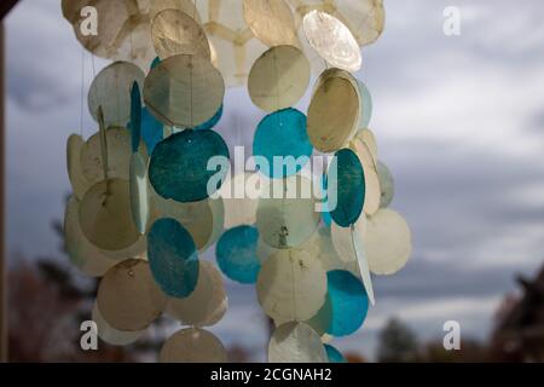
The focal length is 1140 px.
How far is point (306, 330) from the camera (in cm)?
67.2
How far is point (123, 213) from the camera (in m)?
0.679
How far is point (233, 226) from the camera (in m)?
0.746
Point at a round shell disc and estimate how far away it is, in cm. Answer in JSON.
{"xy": [334, 110], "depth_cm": 66.3}
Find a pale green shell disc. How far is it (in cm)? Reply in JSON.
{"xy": [82, 244], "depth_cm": 72.3}
